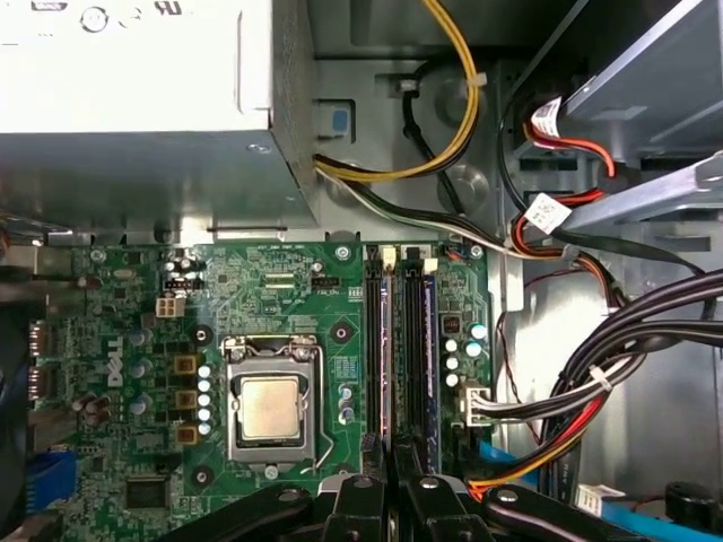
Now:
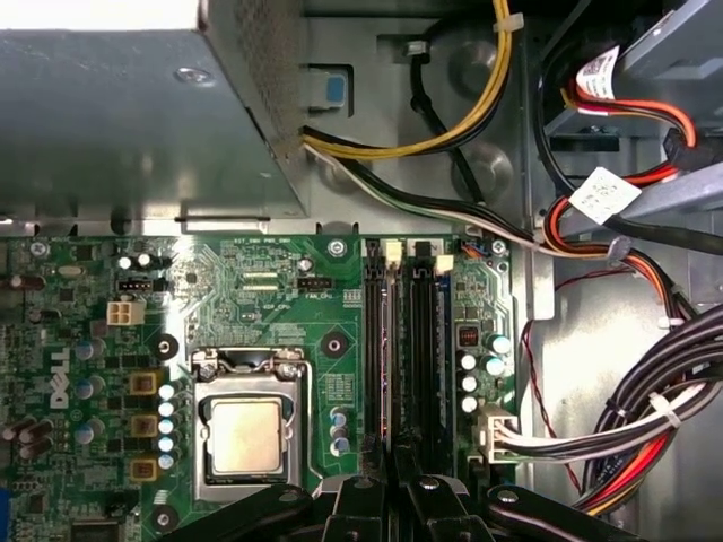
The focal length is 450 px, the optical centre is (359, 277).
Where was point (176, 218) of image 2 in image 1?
[208, 229]
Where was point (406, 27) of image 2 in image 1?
[398, 67]
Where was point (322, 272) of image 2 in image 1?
[331, 273]
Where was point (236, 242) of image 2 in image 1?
[260, 248]
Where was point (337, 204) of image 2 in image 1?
[342, 216]
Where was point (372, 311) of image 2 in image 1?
[372, 304]
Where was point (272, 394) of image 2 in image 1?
[291, 373]
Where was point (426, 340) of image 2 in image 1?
[416, 327]
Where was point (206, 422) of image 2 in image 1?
[236, 397]
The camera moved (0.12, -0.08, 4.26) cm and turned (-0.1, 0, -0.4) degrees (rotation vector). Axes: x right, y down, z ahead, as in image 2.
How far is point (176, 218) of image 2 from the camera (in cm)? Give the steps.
Same point in image 1: (208, 229)
Lens distortion: small
With the camera's turn undone = (208, 229) rotated by (0.1, 0, 0.4) degrees = (208, 227)
Parallax in x = 208 - 176 = 32 px
Pixels from centre = 208 - 359 = -151 px
Depth = (focal length * move right - pixels from centre * move ahead) / parallax = (450 * 0.12 - (-151) * 4.26) / 32 = (54 - (-643.26)) / 32 = 697.26 / 32 = 21.8 cm
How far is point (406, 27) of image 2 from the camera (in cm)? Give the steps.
Same point in image 1: (398, 67)
Lens distortion: small
With the camera's turn undone = (398, 67) rotated by (0.1, 0, 0.4) degrees = (400, 66)
Parallax in y = 66 - 27 = 39 px
Pixels from centre = 66 - 277 = -211 px
Depth = (focal length * move down - pixels from centre * move ahead) / parallax = (450 * (-0.08) - (-211) * 4.26) / 39 = (-36 - (-898.86)) / 39 = 862.86 / 39 = 22.1 cm
